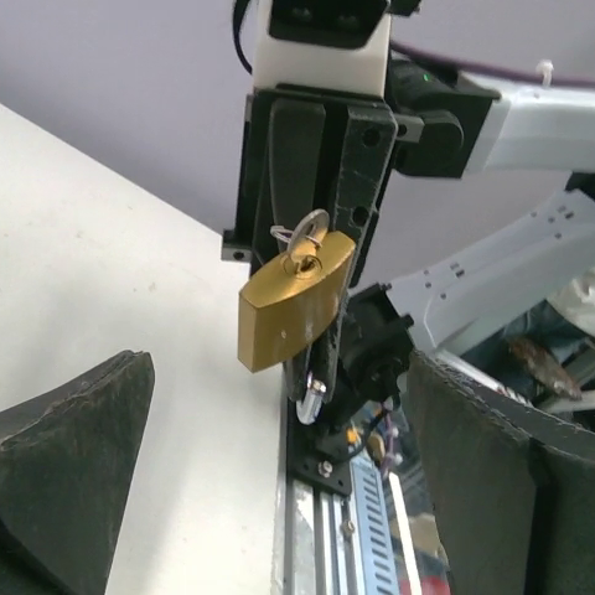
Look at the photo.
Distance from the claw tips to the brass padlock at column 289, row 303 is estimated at 20 mm.
